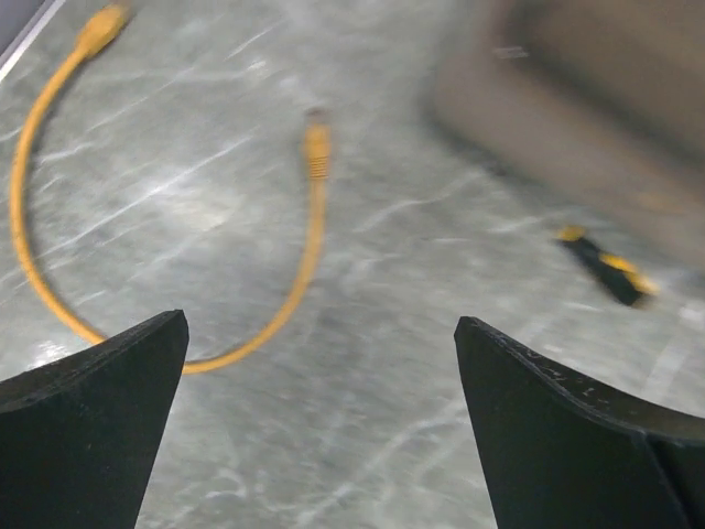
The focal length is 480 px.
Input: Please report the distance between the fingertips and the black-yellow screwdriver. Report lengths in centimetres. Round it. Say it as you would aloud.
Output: Twenty-nine centimetres
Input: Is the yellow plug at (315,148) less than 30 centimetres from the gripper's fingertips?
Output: Yes
